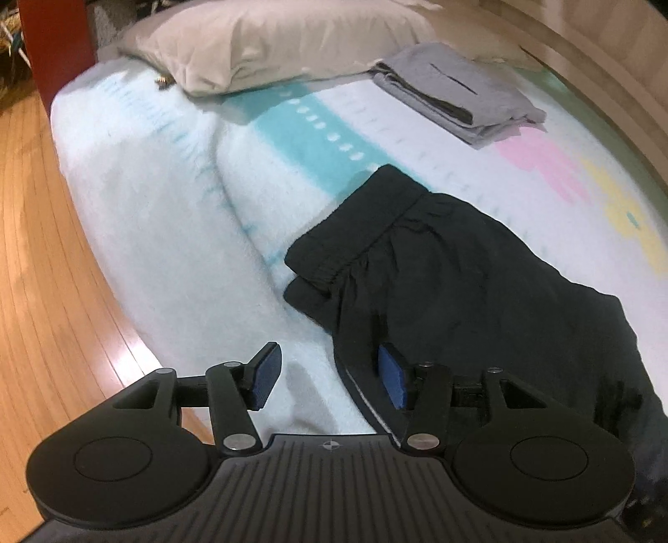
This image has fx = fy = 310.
Prompt: The elastic waistband at <355, 242> vs the beige pillow at <272, 42>: is the first one farther from the camera? (Y/N)
Response: N

Prompt: How much distance separates the camera from the folded grey garment at <455, 92>? Use centimeters.
Response: about 36.2 cm

Prompt: Distance from the beige pillow at <272, 42> to the folded grey garment at <455, 92>? Use centimeters.
Response: about 26.4 cm

Prompt: Determine the distance from the point at <495, 59> to the elastic waistband at <355, 242>. Use centimeters.
Response: about 86.7 cm

Prompt: In this image, which is closer: the point at <102, 302> or the point at <515, 198>?
Response: the point at <515, 198>

Prompt: So how far is the point at <515, 198> from the point at <514, 177>? Use centimeters.
Response: about 4.6 cm

